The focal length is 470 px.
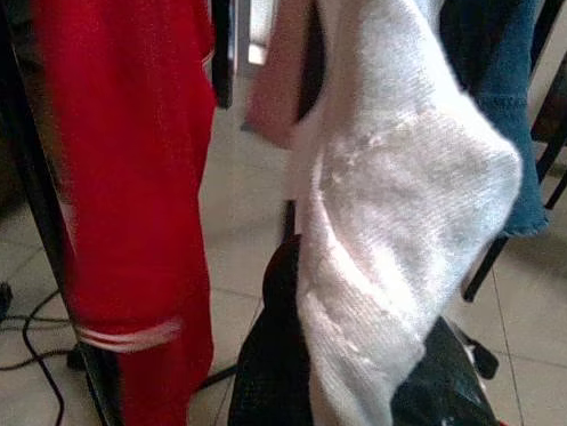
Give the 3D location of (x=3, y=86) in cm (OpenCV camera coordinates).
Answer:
(-18.7, -8.5, 31.6)

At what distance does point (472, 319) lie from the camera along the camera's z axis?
1.001m

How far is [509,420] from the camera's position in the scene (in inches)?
32.77

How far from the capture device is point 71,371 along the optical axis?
838 millimetres

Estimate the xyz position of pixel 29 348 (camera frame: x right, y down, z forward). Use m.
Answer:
(-0.473, 0.253, 0.865)

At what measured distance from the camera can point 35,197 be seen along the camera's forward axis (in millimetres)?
377

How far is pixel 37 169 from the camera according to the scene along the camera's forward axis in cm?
36.3

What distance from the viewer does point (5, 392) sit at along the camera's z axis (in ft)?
2.639

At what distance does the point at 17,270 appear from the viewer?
986 millimetres

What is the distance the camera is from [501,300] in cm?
105.4

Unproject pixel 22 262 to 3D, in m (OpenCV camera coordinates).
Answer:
(-0.557, 0.105, 0.998)

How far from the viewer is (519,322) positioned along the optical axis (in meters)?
1.013
